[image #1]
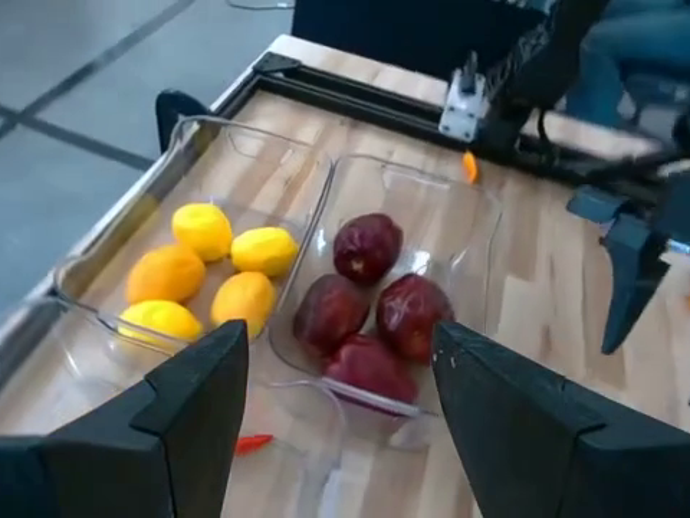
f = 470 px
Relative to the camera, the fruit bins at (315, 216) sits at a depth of 50 centimeters.
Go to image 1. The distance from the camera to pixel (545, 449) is 7 centimeters.
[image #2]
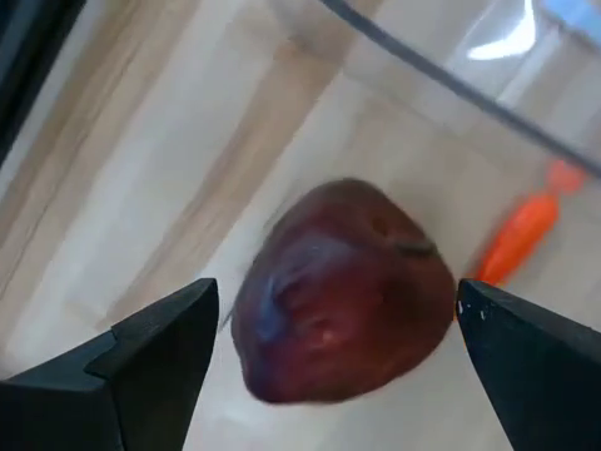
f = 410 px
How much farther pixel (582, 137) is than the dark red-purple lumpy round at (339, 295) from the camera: 4 centimeters.
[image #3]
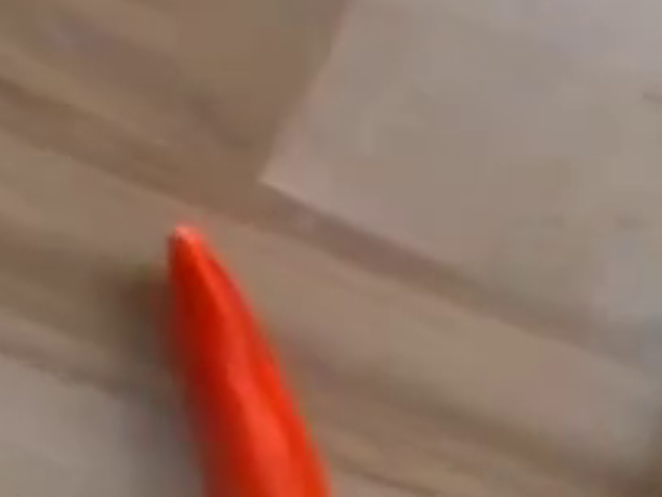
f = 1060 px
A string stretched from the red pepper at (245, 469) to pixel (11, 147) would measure 5 centimeters.
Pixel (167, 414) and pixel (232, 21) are 5 centimeters apart.
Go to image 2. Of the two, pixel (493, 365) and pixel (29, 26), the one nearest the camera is pixel (493, 365).
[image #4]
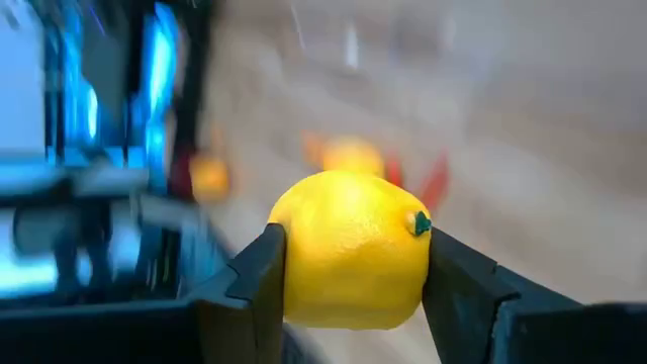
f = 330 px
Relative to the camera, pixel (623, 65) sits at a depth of 21 centimeters.
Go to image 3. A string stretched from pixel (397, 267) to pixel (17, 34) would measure 6 centimeters.
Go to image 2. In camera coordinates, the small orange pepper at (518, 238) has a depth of 15 centimeters.
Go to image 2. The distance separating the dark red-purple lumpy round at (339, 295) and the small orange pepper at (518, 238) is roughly 9 centimeters.
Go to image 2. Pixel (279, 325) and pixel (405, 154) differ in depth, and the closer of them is pixel (279, 325).
